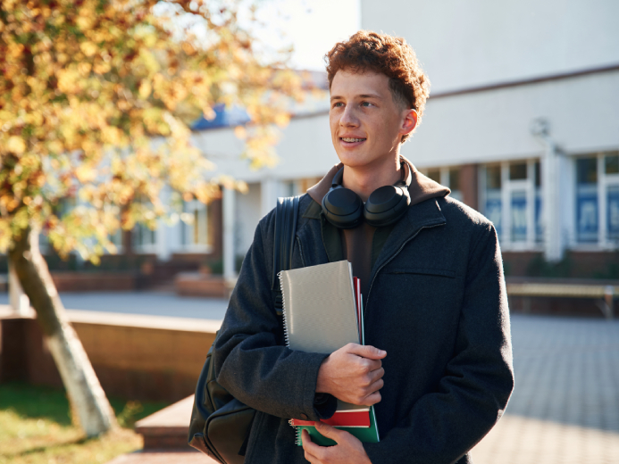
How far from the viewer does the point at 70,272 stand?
85.7ft

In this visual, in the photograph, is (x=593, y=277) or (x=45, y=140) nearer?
(x=45, y=140)

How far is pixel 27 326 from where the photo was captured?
918cm

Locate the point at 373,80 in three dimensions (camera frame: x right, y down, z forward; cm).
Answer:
(19, -45, 189)

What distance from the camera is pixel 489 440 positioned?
5.74 m

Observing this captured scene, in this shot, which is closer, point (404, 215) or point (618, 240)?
point (404, 215)

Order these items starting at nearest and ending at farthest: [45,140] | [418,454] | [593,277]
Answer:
[418,454]
[45,140]
[593,277]

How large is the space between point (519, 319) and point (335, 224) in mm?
14320

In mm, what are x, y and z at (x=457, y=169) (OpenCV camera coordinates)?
(4533, -1899, 19479)

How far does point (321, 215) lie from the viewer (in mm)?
1969

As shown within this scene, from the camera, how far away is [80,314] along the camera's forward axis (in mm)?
9417

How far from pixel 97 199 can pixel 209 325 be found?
1876mm

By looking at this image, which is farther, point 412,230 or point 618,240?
point 618,240

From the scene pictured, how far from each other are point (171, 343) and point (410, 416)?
583 centimetres

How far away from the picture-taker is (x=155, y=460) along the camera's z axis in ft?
14.1

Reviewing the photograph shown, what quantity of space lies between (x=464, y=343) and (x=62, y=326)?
6.13 metres

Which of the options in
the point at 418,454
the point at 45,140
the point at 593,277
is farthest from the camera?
the point at 593,277

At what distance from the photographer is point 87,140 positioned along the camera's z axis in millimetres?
6644

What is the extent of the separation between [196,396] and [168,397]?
5627mm

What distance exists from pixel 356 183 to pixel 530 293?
49.5 ft

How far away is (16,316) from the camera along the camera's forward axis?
9185 millimetres

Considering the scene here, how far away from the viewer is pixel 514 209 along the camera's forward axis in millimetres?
18705

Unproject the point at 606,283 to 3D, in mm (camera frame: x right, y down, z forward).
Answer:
(7228, 1252, 15583)
